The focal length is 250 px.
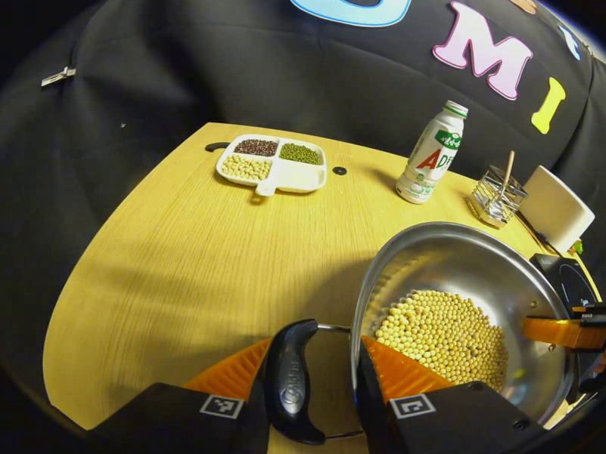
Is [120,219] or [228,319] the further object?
[120,219]

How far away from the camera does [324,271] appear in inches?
9.22

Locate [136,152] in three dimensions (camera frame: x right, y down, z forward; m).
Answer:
(-0.433, -0.217, 0.491)

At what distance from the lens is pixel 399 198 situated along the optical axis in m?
0.379

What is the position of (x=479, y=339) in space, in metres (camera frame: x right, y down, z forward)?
(0.183, 0.134, 0.177)

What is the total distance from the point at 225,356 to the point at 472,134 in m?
0.829

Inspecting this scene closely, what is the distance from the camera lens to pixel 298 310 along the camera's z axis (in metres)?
0.194

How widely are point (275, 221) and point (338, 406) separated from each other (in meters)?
0.219

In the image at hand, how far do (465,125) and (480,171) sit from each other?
0.210 m

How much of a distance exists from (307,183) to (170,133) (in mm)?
415

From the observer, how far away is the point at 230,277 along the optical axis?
0.204 m

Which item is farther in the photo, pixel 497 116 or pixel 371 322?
pixel 497 116

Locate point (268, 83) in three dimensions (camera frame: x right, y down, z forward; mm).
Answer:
(-82, -362, 447)

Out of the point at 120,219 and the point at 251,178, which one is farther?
the point at 251,178

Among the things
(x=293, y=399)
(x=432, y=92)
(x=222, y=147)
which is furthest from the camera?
(x=432, y=92)

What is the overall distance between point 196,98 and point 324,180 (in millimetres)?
389

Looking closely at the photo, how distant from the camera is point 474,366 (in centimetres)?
15.1

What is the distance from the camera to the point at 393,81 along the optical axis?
46.5 centimetres

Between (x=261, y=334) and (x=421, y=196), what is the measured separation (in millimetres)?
337

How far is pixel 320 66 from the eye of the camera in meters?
0.434

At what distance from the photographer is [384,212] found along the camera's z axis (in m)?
0.337

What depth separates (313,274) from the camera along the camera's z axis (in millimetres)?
228

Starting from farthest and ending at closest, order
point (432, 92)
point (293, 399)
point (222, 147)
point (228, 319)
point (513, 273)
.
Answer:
1. point (432, 92)
2. point (222, 147)
3. point (513, 273)
4. point (228, 319)
5. point (293, 399)
